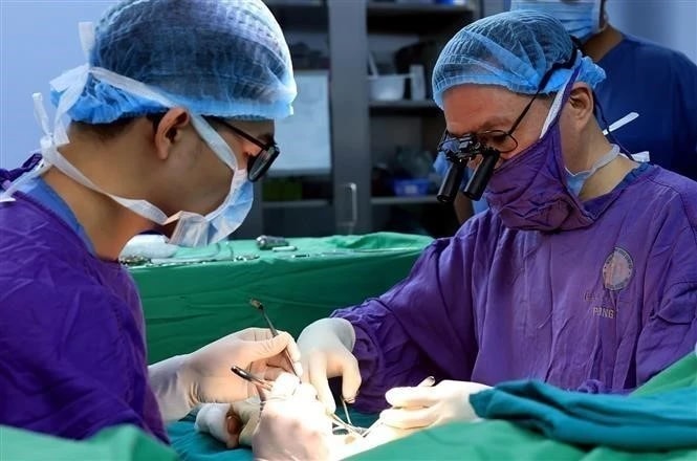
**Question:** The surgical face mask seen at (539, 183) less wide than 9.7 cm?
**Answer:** No

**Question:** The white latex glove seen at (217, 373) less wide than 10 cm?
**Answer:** Yes

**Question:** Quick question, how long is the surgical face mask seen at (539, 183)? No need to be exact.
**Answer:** 24 cm

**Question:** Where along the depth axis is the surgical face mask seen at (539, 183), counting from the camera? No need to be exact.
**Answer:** 180 cm

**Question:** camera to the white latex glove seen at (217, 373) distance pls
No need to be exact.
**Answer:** 175 cm

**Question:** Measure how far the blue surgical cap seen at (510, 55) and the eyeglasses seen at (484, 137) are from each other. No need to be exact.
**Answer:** 12 cm

